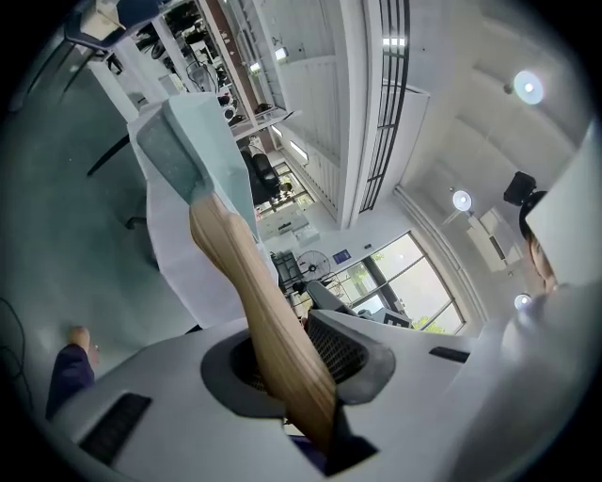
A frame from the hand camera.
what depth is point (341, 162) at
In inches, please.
92.8 in.

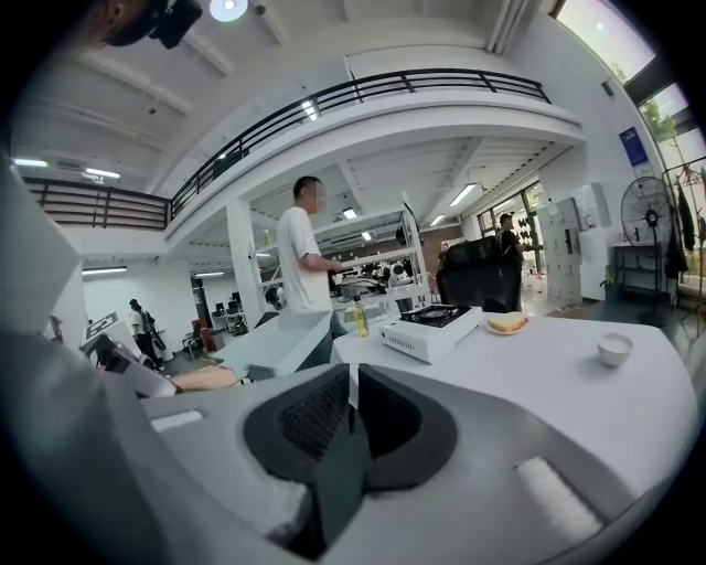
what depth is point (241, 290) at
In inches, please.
76.0 in.

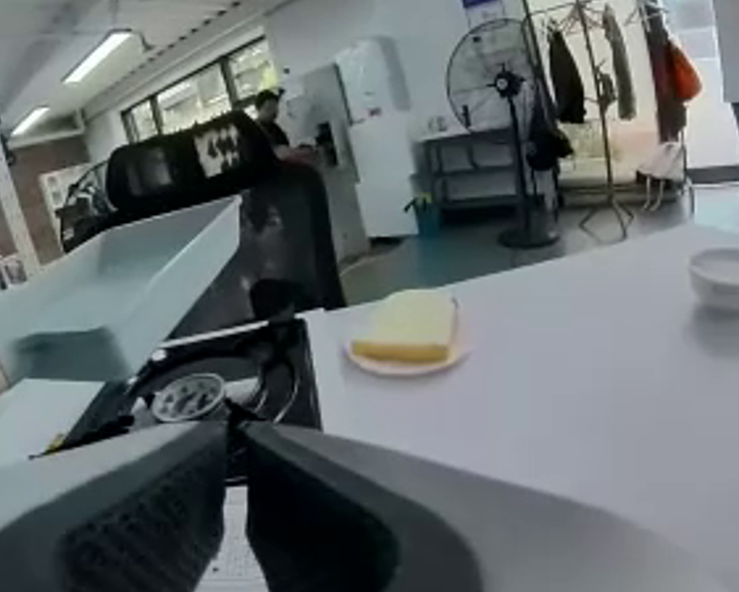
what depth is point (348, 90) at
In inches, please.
126.1 in.

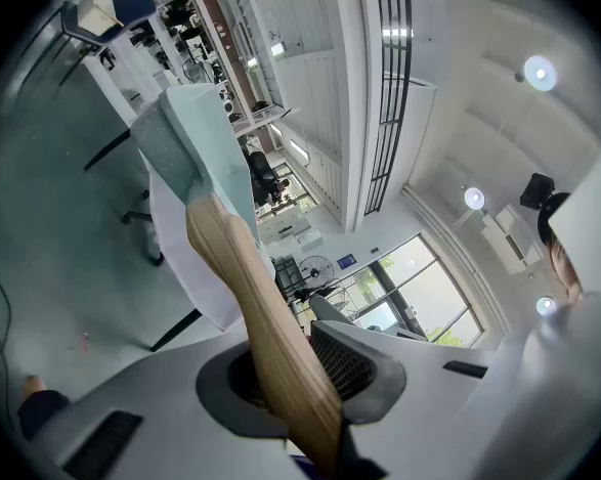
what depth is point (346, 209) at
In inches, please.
136.0 in.

